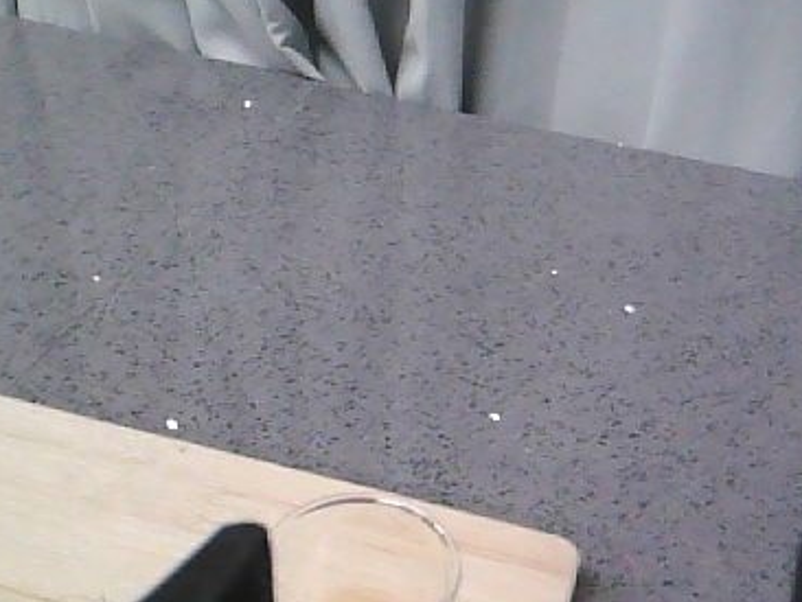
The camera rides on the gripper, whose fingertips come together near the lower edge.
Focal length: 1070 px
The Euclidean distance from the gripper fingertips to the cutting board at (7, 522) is 273mm.
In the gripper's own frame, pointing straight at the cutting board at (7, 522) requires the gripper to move down.
